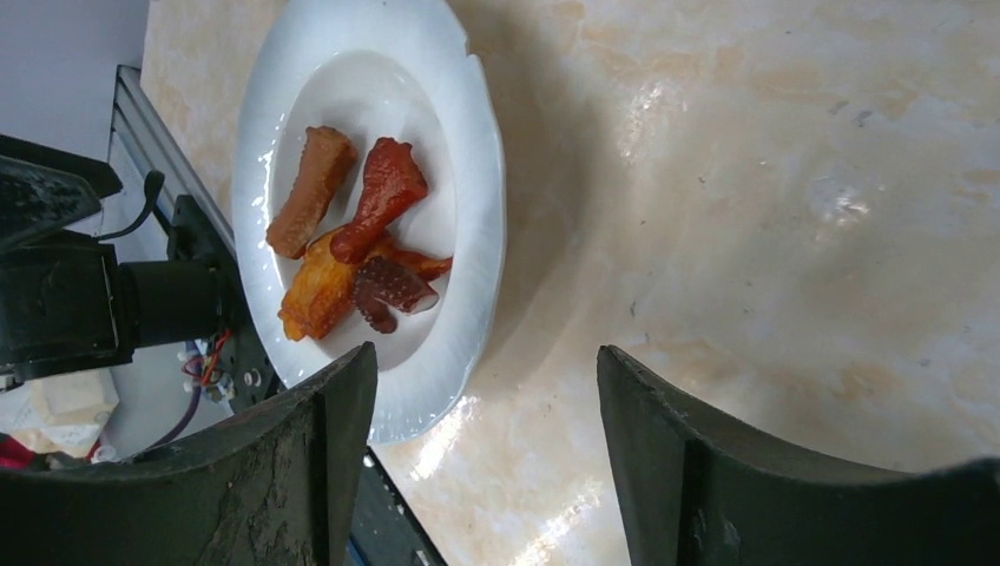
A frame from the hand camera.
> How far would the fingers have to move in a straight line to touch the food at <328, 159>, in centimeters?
15.4 cm
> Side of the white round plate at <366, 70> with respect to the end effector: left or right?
left
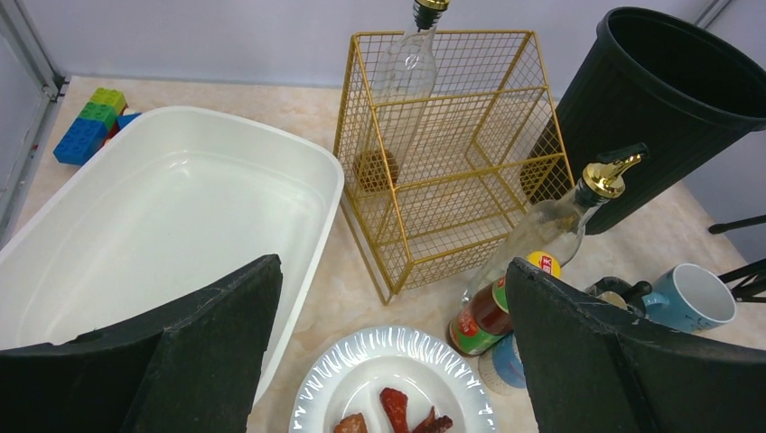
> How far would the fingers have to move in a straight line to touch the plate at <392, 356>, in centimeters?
31.1 cm
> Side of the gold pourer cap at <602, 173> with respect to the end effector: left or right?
right
